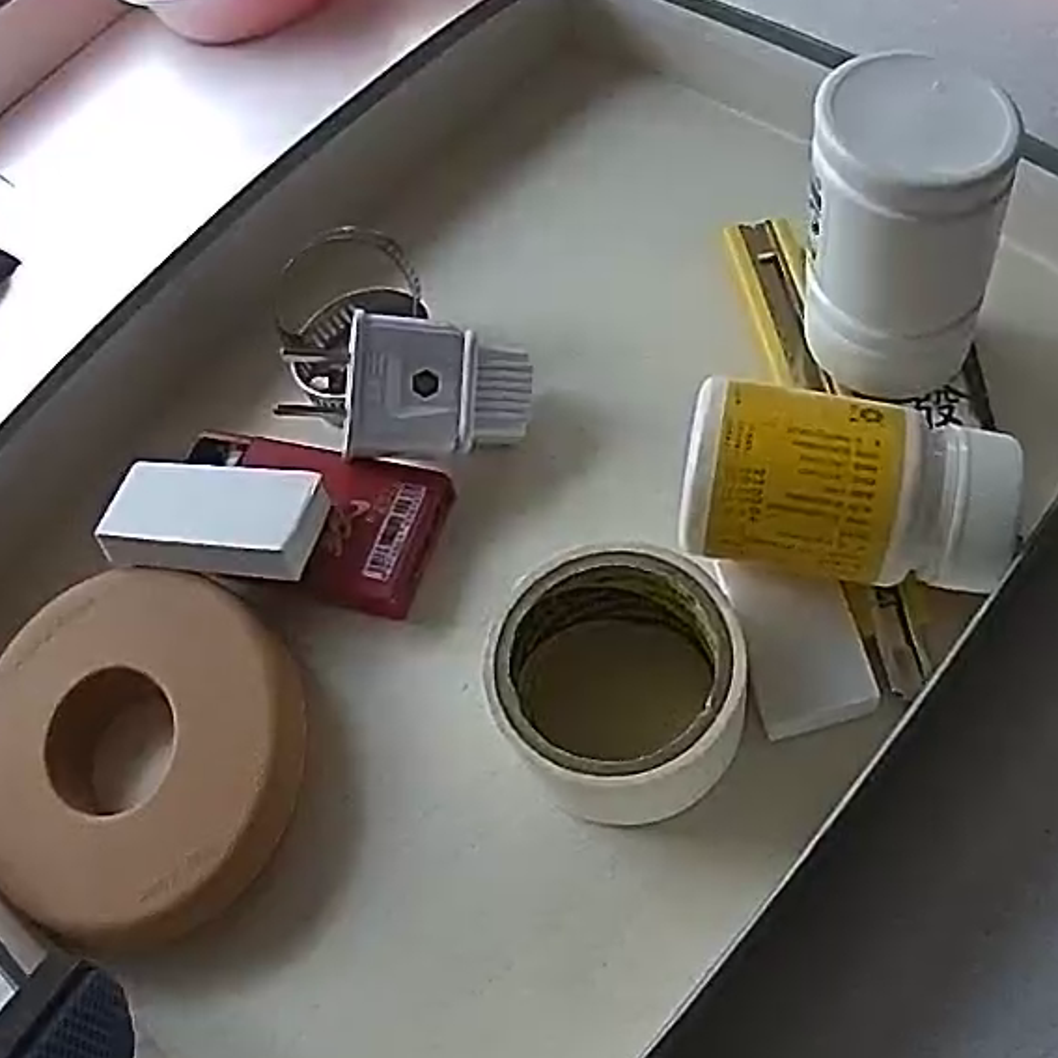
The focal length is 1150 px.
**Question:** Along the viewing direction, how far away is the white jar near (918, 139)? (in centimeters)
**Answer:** 18.5 cm

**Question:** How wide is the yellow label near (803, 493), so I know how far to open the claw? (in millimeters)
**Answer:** 34 mm

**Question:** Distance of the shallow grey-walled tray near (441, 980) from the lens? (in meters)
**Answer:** 0.217 m

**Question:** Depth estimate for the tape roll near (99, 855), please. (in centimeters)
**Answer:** 21.7 cm

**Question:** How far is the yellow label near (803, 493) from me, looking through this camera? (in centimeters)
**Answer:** 20.2 cm

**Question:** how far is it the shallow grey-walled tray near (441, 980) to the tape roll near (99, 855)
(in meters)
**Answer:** 0.075 m

